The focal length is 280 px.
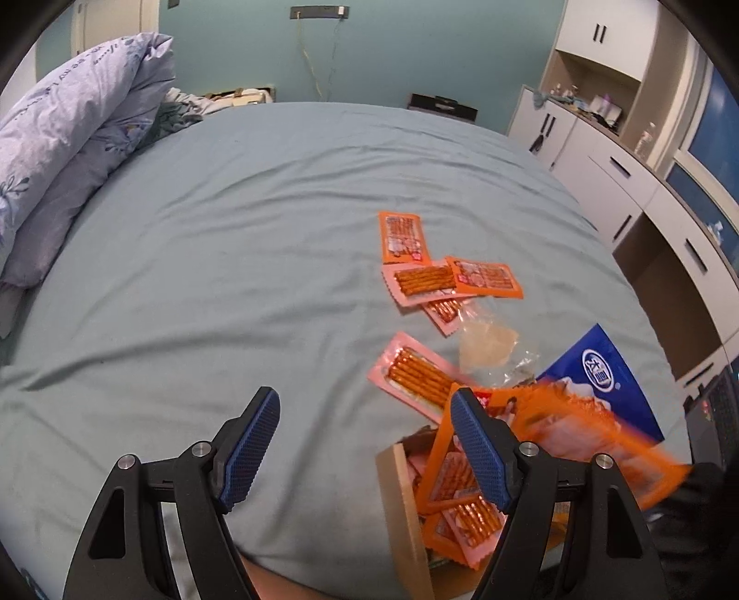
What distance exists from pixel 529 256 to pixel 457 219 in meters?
0.136

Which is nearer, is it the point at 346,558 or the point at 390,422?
the point at 346,558

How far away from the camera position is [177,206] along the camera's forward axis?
0.375 metres

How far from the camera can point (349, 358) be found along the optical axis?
276 millimetres

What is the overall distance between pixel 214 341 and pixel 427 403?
22.1cm

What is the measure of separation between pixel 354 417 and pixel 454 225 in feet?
1.085

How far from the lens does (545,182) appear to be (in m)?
0.632

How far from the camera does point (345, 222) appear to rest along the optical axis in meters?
0.388

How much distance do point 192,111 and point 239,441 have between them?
103.0 cm

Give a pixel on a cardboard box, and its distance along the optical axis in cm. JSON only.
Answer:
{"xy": [402, 508], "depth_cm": 16.0}

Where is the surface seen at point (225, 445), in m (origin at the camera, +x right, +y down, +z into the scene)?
(-0.043, 0.039, 0.074)

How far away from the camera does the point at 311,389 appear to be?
0.254 metres

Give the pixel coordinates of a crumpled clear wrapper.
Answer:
(485,346)

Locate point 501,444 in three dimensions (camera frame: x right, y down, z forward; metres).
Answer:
(0.043, 0.040, 0.076)

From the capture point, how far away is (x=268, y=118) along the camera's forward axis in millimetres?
640

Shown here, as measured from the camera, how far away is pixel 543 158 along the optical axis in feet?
4.073

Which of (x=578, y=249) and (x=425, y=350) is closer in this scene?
(x=425, y=350)

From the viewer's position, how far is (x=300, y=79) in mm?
1327

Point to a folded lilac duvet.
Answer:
(69, 139)

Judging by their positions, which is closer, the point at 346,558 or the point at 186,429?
the point at 346,558
